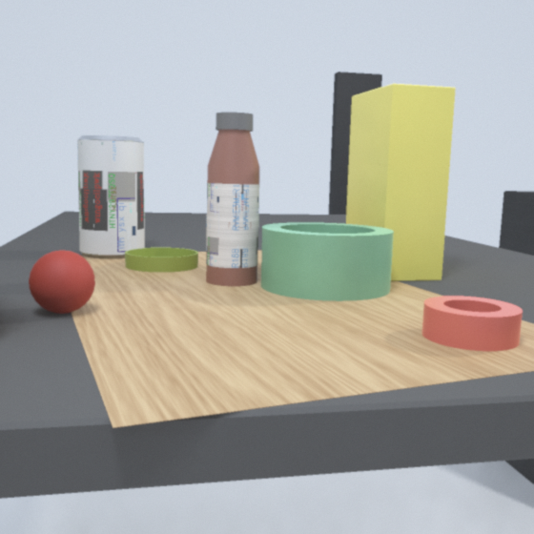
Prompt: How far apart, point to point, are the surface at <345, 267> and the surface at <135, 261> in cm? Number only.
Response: 20.5

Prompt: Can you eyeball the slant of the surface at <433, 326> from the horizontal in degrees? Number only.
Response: 90

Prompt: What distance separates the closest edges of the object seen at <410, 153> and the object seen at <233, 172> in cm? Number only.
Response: 10.8

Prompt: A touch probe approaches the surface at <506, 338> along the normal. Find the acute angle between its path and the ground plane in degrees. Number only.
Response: 0

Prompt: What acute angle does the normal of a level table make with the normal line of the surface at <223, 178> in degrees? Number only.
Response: 90

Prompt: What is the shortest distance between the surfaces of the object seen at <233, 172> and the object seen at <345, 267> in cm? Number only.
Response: 0.4

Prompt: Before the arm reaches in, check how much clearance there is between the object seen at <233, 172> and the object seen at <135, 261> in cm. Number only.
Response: 4.3

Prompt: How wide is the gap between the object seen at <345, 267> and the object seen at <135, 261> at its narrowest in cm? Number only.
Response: 8.3

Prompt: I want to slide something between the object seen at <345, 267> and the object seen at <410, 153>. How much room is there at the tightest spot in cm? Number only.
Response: 1.0

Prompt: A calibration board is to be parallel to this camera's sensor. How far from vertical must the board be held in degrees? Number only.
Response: 9

